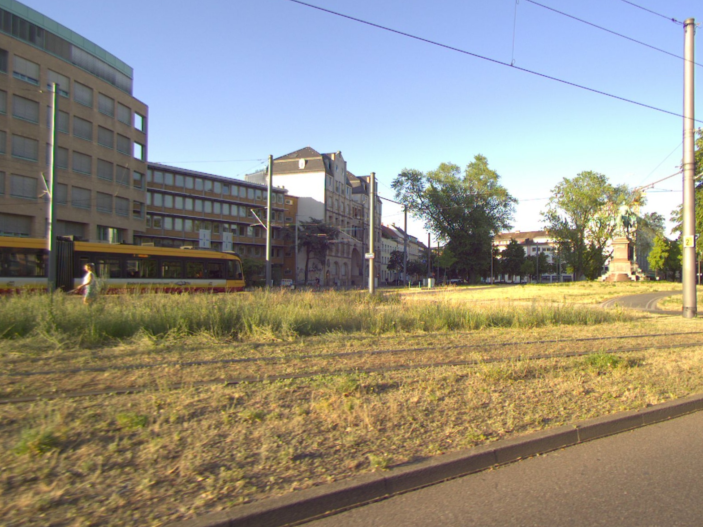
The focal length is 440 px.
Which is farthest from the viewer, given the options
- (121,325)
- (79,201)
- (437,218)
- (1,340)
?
(437,218)

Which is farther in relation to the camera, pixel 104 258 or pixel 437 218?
pixel 437 218

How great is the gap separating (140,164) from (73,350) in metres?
55.6

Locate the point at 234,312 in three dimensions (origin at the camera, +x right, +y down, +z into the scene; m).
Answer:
(-2.53, 1.02, 9.70)

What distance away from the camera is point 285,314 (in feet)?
38.6

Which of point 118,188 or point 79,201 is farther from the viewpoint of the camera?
point 118,188

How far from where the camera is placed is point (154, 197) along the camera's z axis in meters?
68.4

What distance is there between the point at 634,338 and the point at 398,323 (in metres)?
5.52

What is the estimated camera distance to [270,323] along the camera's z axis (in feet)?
31.8

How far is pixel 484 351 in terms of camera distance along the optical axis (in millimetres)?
7943

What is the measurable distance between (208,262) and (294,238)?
113 feet

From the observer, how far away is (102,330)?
28.3 ft

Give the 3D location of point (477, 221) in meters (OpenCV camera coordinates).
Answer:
(20.54, -6.47, 70.57)

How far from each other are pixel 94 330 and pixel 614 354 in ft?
30.8

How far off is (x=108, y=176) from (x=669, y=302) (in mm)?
54550

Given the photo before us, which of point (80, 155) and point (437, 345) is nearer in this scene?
point (437, 345)

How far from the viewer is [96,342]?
8.22 metres

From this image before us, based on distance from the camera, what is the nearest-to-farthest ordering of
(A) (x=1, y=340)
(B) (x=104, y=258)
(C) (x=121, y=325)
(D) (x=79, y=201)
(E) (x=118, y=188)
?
(A) (x=1, y=340)
(C) (x=121, y=325)
(B) (x=104, y=258)
(D) (x=79, y=201)
(E) (x=118, y=188)

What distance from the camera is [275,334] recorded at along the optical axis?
9435 millimetres

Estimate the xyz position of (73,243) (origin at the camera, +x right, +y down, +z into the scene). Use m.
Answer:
(-16.08, -1.13, 26.50)

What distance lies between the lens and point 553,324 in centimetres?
1225

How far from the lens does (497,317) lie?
12697mm

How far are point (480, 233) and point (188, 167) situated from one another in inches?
1791
